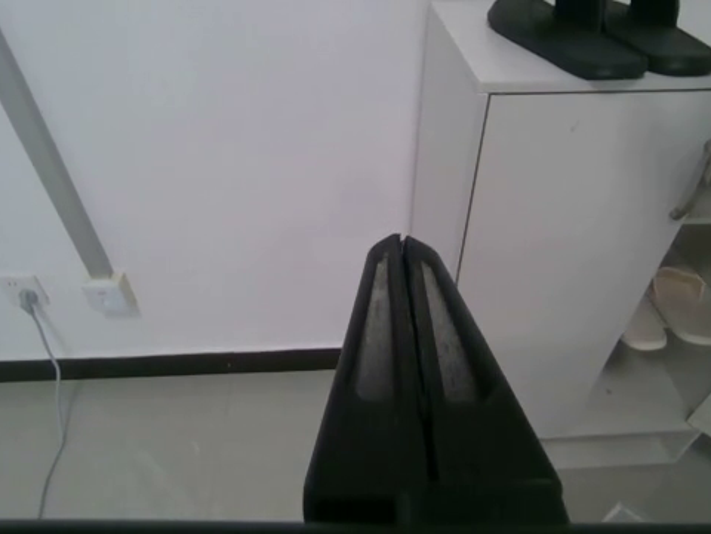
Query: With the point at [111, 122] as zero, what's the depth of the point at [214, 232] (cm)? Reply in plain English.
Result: With the point at [111, 122] set to zero depth, the point at [214, 232] sits at 15.0 cm.
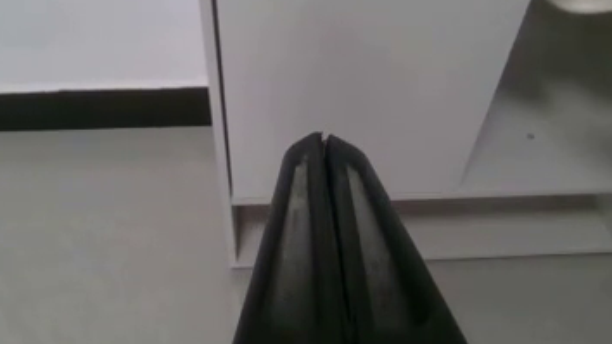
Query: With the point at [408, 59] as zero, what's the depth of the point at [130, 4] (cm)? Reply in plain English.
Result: With the point at [408, 59] set to zero depth, the point at [130, 4] sits at 24.5 cm.
